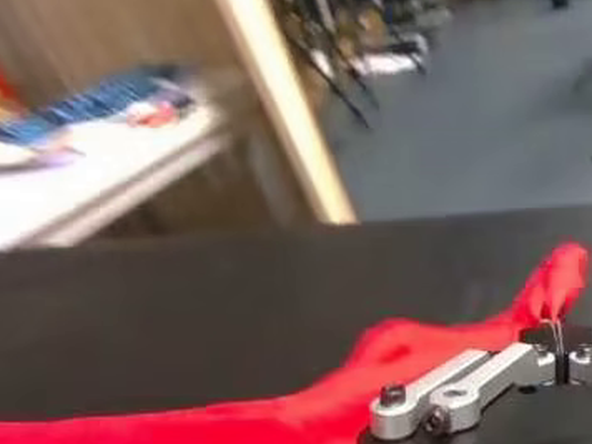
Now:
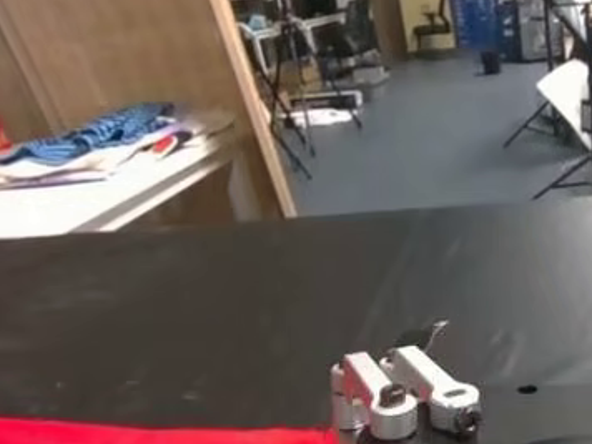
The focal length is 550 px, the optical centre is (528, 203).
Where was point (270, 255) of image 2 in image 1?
[201, 304]
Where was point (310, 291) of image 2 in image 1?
[227, 392]
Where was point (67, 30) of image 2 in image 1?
out of view
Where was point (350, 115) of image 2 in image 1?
[412, 62]
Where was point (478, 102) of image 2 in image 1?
[545, 40]
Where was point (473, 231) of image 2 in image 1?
[503, 271]
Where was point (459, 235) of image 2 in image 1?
[481, 278]
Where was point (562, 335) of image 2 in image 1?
out of view
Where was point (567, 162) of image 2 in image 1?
out of view
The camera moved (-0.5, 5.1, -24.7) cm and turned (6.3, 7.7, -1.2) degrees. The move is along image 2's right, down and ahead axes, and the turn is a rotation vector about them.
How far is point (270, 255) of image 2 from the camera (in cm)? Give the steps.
Same point in image 1: (201, 304)
Lens distortion: small
Without the rotation = (201, 304) rotated by (-6.3, -7.7, 1.2) degrees = (77, 373)
Parallax in x = 77 - 270 = -193 px
Pixels from centre = 77 - 528 = -451 px
Depth = (focal length · move right - pixels from centre · move ahead) / parallax = (550 · (-0.5) - (-451) · (-24.7)) / (-193) = (-275 - 11139.7) / (-193) = -11414.7 / (-193) = 59.1 cm
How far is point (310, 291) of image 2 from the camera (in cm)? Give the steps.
Same point in image 1: (227, 392)
Lens distortion: small
Without the rotation = (227, 392) rotated by (-6.3, -7.7, 1.2) degrees = (99, 476)
Parallax in x = 99 - 310 = -211 px
Pixels from centre = 99 - 528 = -429 px
Depth = (focal length · move right - pixels from centre · move ahead) / parallax = (550 · (-0.5) - (-429) · (-24.7)) / (-211) = (-275 - 10596.3) / (-211) = -10871.3 / (-211) = 51.5 cm
